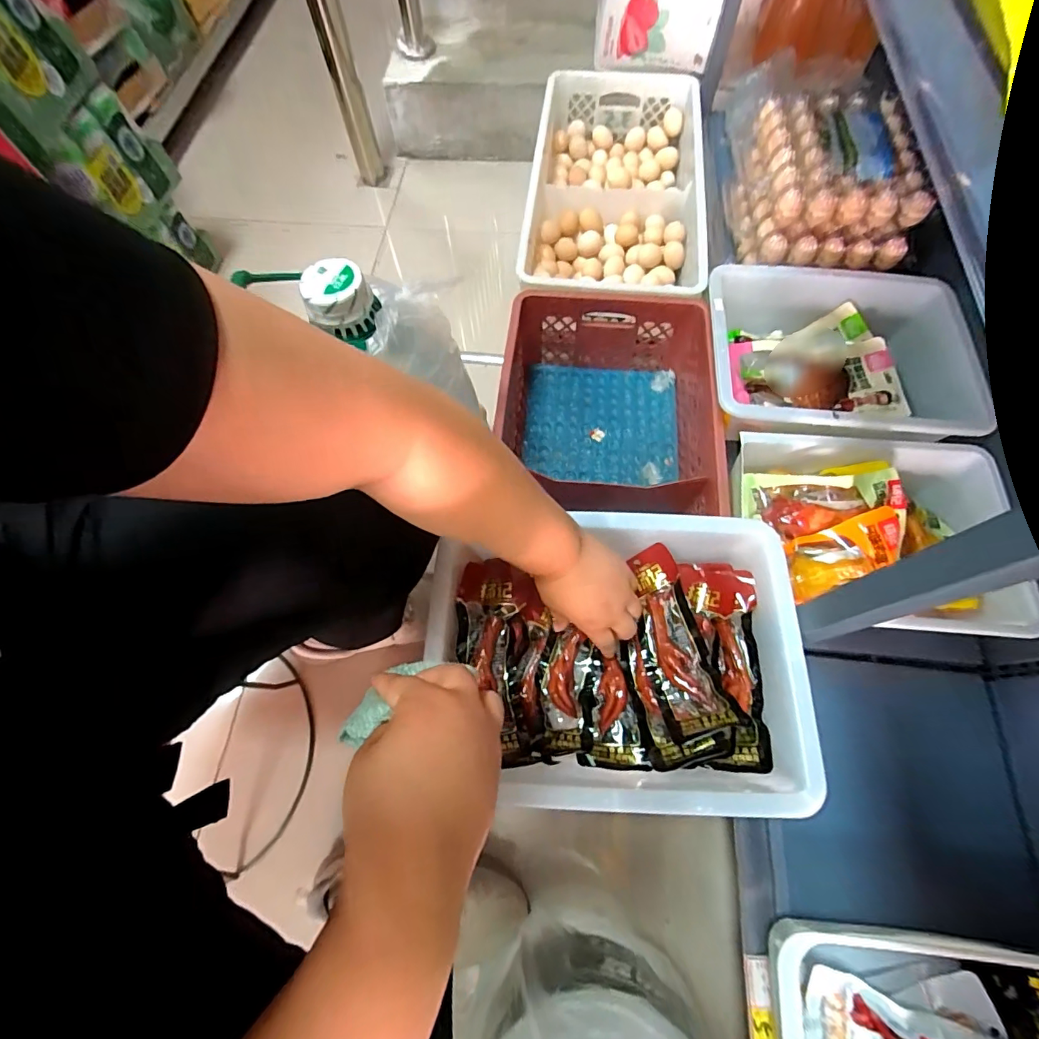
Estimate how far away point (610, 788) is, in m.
0.460
